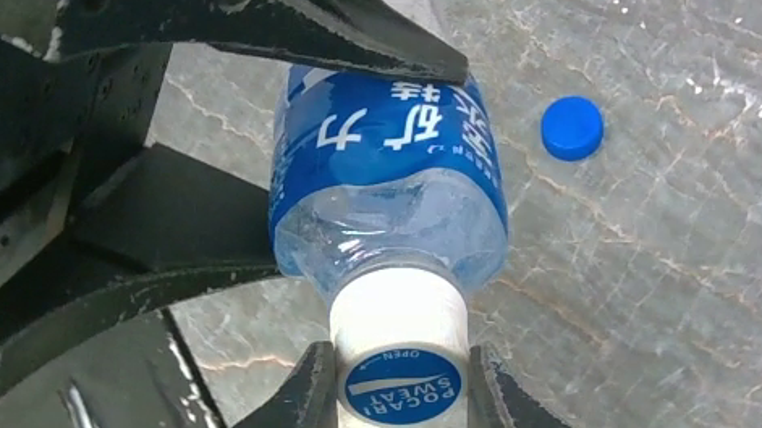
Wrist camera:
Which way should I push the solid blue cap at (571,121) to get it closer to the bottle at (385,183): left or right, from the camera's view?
left

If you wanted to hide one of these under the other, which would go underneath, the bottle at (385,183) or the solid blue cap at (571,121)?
the solid blue cap

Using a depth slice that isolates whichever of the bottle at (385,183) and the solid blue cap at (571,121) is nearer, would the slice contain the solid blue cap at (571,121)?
no

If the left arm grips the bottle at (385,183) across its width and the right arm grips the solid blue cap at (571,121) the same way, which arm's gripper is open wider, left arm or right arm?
left arm

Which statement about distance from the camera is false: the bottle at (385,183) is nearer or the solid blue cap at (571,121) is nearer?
the solid blue cap is nearer

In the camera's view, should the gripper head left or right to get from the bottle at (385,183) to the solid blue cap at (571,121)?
right

